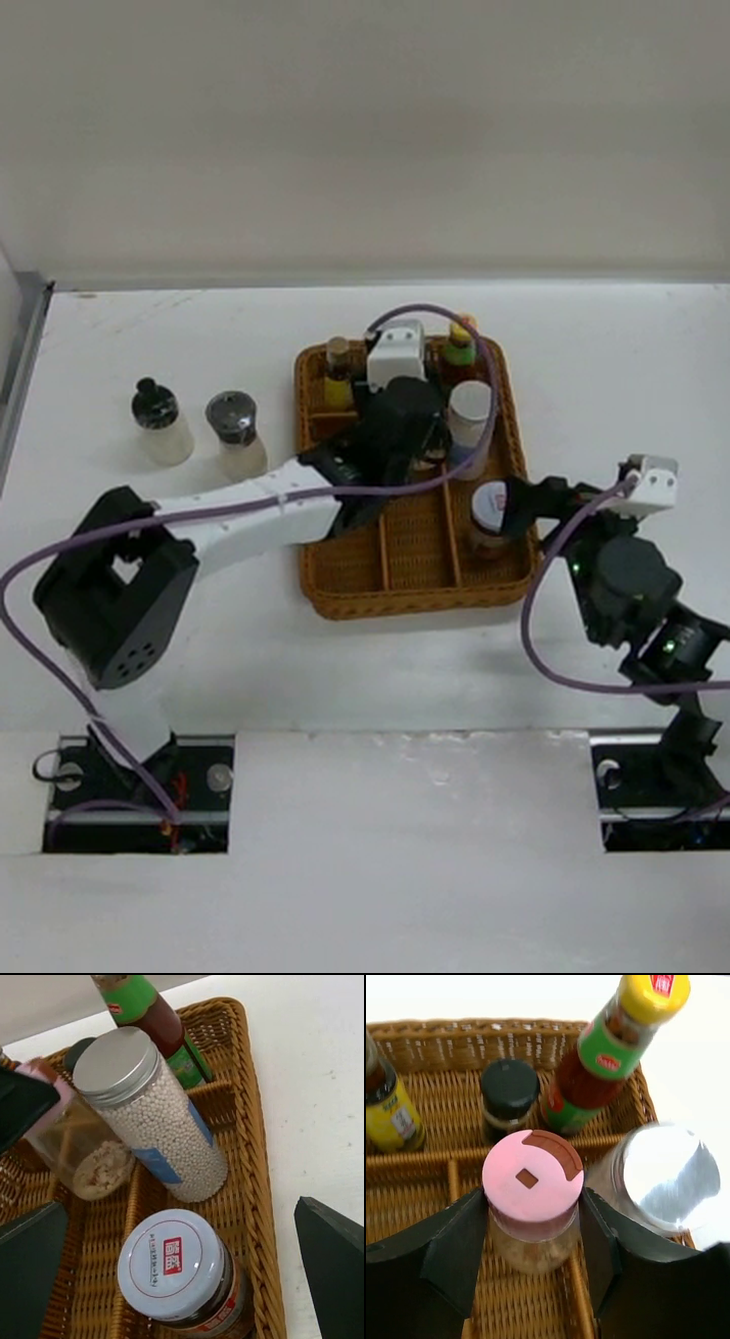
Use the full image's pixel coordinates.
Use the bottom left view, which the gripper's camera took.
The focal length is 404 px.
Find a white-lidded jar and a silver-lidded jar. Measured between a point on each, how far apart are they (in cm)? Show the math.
White-lidded jar: pixel (176, 1271), depth ≈ 21.5 cm
Silver-lidded jar: pixel (155, 1112), depth ≈ 26.4 cm
Difference across the image ≈ 9.1 cm
Depth difference = 26.4 − 21.5 = 4.9 cm
Distance = √(difference across the image² + depth difference²) = √(9.1² + 4.9²) = 10.3 cm
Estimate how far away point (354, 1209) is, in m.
0.306
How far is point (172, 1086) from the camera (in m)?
0.269
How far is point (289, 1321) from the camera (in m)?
0.279
